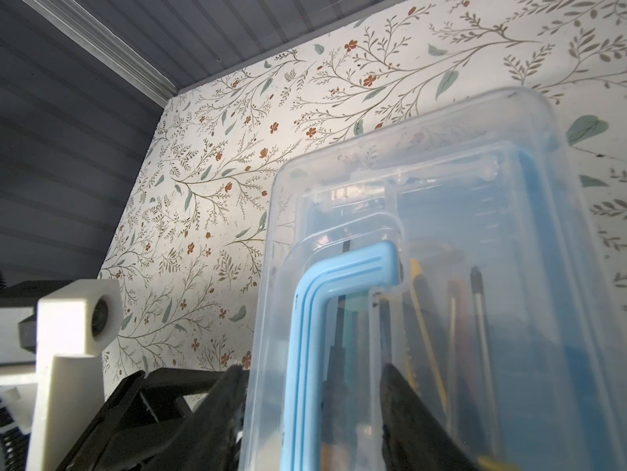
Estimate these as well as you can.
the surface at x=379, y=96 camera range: 11.9 inches
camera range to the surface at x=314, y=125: 13.6 inches
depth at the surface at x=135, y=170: 25.1 inches
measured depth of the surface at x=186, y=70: 23.8 inches
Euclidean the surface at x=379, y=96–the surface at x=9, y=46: 25.8 inches
